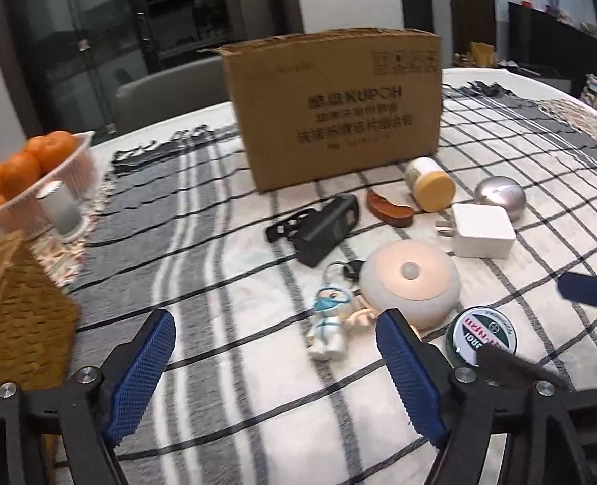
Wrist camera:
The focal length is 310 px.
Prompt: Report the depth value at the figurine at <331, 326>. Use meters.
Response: 0.182 metres

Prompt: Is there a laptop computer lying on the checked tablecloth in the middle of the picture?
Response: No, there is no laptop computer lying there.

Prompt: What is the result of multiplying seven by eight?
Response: Seven multiplied by eight equals fifty-six.

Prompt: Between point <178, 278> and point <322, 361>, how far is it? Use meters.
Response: 0.141 metres

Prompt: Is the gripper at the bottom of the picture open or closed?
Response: Open

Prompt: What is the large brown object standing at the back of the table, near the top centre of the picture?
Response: A cardboard box

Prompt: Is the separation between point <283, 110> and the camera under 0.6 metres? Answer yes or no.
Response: yes

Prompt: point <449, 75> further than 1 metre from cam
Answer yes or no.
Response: no

